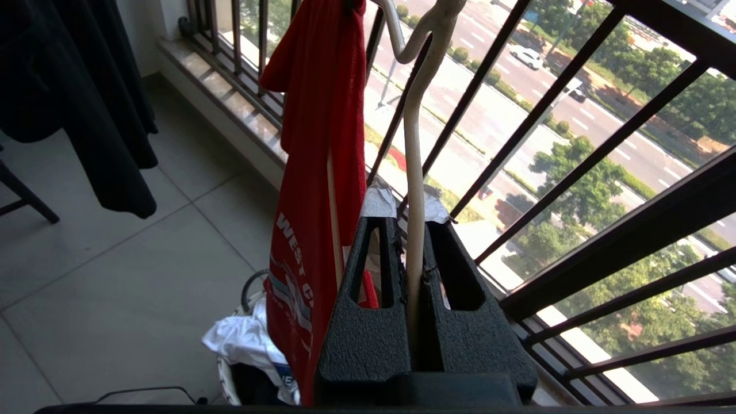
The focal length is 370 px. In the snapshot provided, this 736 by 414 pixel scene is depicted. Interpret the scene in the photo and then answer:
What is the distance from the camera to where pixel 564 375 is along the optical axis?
40.57 inches

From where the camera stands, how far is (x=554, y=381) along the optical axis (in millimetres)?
1031

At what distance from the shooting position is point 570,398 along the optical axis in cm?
101.9
